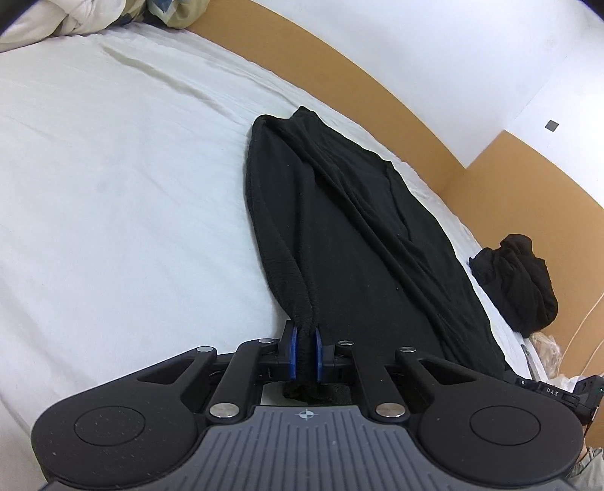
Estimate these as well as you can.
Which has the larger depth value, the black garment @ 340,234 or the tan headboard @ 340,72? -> the tan headboard
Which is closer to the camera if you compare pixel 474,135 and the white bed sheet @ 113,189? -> the white bed sheet @ 113,189
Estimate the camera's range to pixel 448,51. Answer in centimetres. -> 88.3 centimetres
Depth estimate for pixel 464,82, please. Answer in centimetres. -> 98.6 centimetres
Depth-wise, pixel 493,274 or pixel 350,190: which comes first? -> pixel 350,190
